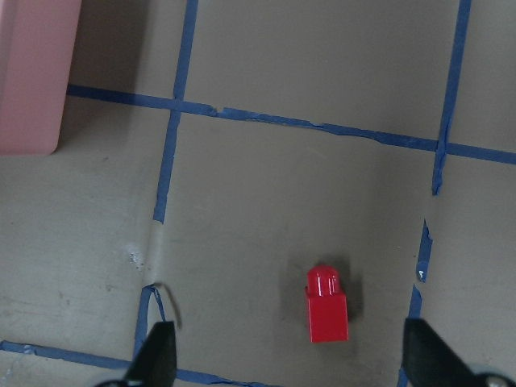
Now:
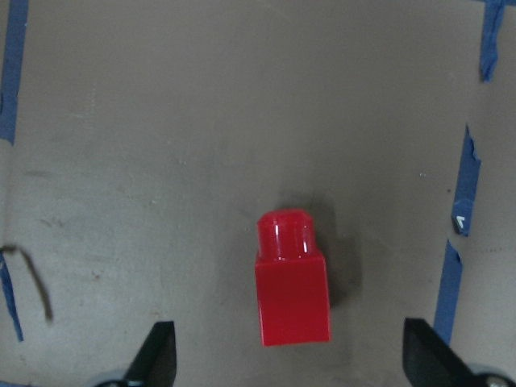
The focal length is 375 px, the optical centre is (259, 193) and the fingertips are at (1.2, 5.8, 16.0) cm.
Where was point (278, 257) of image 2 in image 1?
[319, 294]
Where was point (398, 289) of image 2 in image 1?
[385, 312]
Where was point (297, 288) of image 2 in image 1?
[330, 311]
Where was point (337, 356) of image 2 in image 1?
[349, 350]
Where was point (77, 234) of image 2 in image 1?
[199, 277]
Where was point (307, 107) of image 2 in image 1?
[334, 207]
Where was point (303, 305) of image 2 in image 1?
[334, 321]
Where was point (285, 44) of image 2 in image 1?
[322, 172]
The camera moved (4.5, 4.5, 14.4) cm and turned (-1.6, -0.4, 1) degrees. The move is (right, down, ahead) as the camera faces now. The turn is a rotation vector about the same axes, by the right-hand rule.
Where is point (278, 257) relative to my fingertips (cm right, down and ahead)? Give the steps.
Match in image 1: (319, 294)
Lens distortion: small
Corrected for the turn = (319, 294) rotated by (1.6, 0.4, -1) degrees = (323, 282)
Disparity in x = 323 - 278 = 45 px
Pixels from centre = 323 - 259 = 64 px
Depth = (focal length · move right - pixels from centre · move ahead) / disparity = (375 · 4.5 - 64 · 14.4) / 45 = (1687.5 - 921.6) / 45 = 765.9 / 45 = 17.0 cm
Right of the camera = (x - centre x) · depth / focal length = (278 - 259) · 17.0 / 375 = 0.9 cm
Down from the camera = (y - centre y) · depth / focal length = (257 - 193) · 17.0 / 375 = 2.9 cm
From the fingertips = (right, down, depth) - fingertips = (0.9, 2.9, 17.0) - (1.2, 5.8, 16.0) = (-0.3, -2.9, 1.0) cm
Would closing now pinch that exact spot? no
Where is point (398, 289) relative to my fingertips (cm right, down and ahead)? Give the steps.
Match in image 1: (385, 312)
Lens distortion: small, but the shift is too small to rely on once the turn is undone
Estimated depth ≈ 19.3 cm
Right of the camera = (x - centre x) · depth / focal length = (398 - 259) · 19.3 / 375 = 7.2 cm
Down from the camera = (y - centre y) · depth / focal length = (289 - 193) · 19.3 / 375 = 4.9 cm
From the fingertips = (right, down, depth) - fingertips = (7.2, 4.9, 19.3) - (1.2, 5.8, 16.0) = (6.0, -0.9, 3.3) cm
Would closing now pinch that exact spot? no
